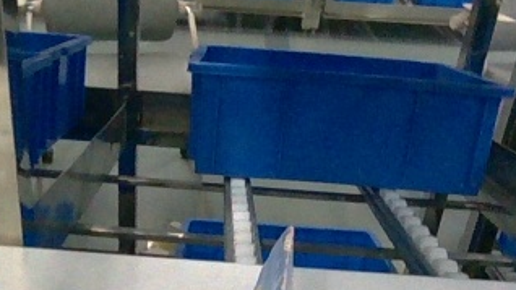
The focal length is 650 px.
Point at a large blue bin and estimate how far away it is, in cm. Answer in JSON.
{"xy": [276, 112], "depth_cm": 95.7}
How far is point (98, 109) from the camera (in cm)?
123.6
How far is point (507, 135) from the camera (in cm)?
118.9
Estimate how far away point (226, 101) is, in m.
0.95
